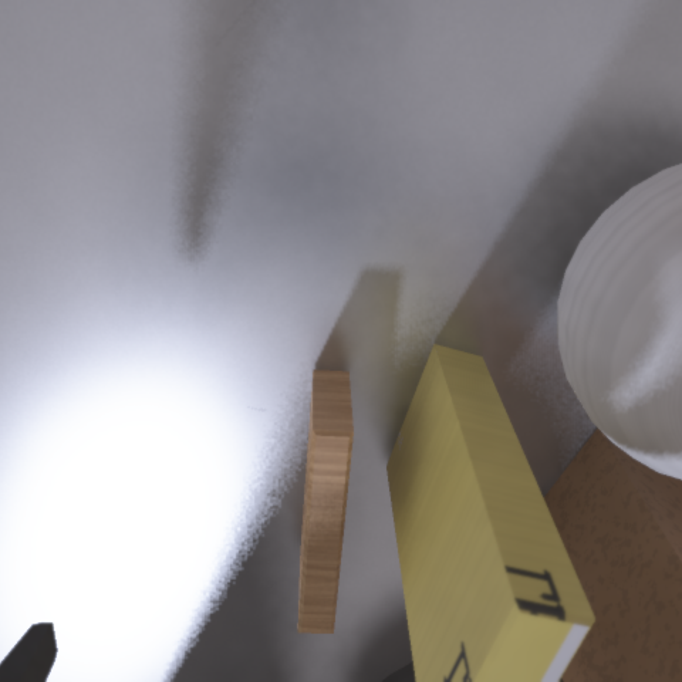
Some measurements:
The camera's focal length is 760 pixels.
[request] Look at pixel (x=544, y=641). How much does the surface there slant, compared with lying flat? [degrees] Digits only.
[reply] 0
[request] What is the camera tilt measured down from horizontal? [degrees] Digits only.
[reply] 64
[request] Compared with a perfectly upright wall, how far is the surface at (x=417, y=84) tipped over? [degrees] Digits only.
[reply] 90
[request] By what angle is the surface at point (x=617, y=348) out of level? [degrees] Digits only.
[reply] 63
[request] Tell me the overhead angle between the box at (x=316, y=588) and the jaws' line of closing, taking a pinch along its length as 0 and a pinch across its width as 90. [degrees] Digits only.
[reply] 86
